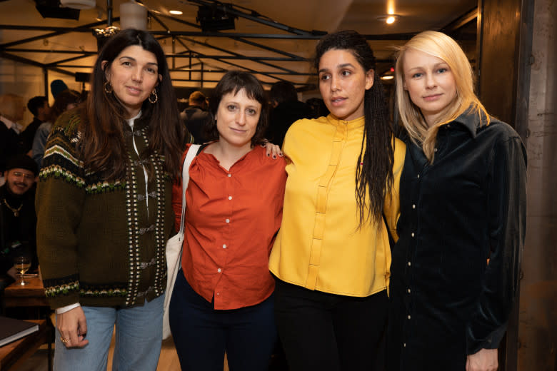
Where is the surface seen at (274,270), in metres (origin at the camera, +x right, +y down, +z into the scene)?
(-0.02, 0.35, 1.74)

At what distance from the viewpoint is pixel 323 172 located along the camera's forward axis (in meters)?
1.71

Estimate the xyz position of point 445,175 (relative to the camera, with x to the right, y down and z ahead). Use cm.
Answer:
(58, -3, 145)

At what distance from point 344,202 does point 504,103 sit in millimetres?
1357

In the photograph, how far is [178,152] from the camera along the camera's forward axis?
1.79 m

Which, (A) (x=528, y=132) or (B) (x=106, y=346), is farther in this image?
(A) (x=528, y=132)

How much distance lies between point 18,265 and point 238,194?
79.5 inches

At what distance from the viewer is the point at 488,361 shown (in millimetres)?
1396

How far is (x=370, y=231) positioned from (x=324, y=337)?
456 mm

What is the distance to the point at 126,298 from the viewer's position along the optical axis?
159 cm

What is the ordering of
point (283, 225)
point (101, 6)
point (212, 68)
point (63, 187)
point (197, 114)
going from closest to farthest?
1. point (63, 187)
2. point (283, 225)
3. point (197, 114)
4. point (101, 6)
5. point (212, 68)

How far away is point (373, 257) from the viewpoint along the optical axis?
166 cm

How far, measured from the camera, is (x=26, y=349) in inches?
89.0

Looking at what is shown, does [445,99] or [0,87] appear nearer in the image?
[445,99]

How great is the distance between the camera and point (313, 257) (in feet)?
5.42

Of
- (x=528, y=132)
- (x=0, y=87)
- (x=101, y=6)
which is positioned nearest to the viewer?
(x=528, y=132)

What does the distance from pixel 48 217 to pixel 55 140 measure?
0.88 ft

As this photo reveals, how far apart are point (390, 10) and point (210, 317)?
3.92 m

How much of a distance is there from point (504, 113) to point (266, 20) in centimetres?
424

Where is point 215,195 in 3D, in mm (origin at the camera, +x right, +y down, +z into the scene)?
(-258, 39, 1715)

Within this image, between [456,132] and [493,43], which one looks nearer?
[456,132]

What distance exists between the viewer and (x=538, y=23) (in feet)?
7.26

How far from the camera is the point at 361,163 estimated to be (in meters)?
1.68
